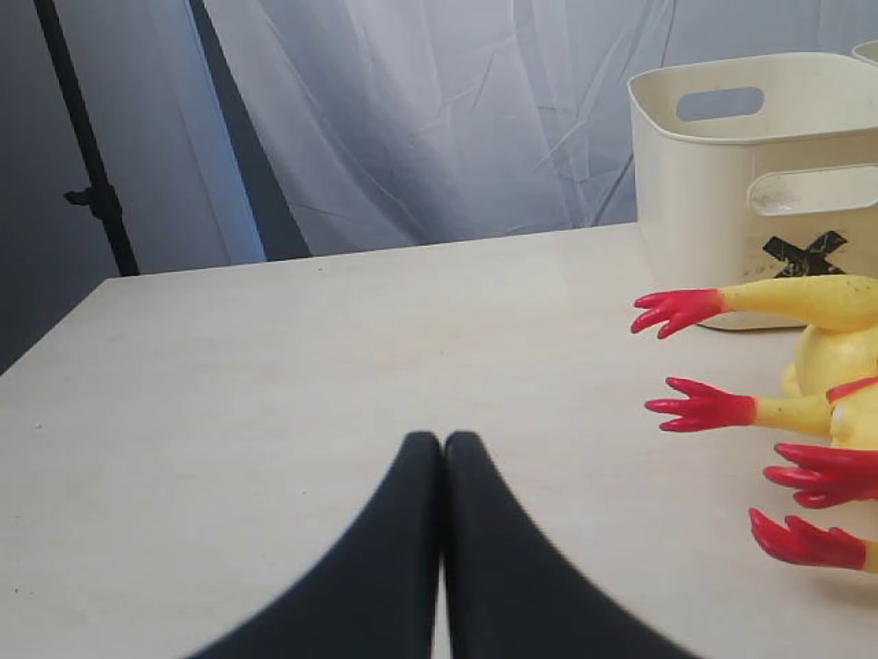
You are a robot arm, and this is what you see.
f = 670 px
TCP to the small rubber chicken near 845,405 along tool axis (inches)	6
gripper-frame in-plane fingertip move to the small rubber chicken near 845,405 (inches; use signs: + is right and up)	7, -3
